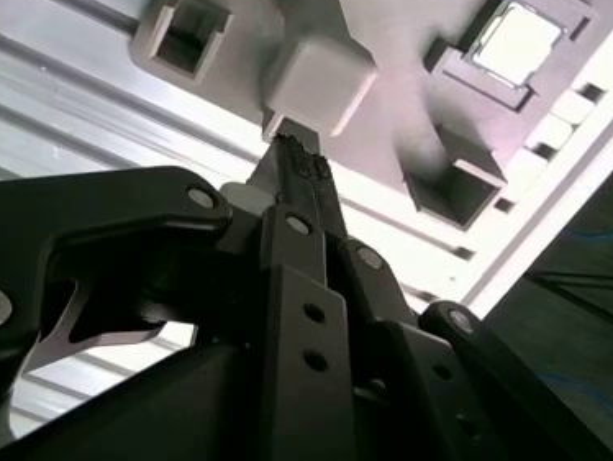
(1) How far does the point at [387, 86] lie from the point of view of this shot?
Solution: 354 mm
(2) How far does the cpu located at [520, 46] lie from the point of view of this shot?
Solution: 333 mm
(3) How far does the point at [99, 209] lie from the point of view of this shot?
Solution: 98 mm
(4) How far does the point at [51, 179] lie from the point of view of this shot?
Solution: 99 mm
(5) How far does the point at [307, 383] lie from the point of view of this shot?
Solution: 80 mm
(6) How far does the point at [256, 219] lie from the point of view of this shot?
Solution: 133 mm
